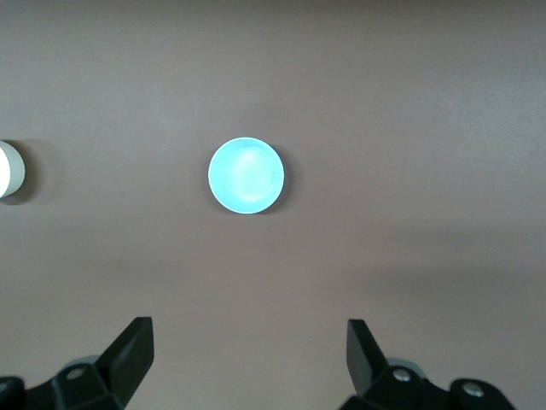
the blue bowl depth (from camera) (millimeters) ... 552
